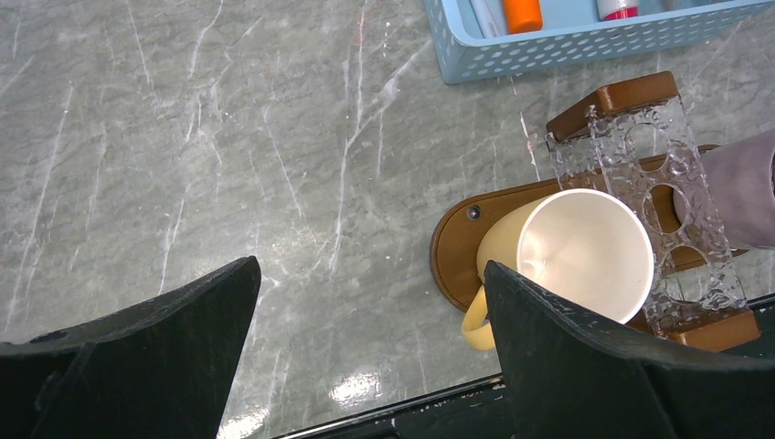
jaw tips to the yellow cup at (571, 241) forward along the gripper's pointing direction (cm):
9
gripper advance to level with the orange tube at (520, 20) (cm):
27
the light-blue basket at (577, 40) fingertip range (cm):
27
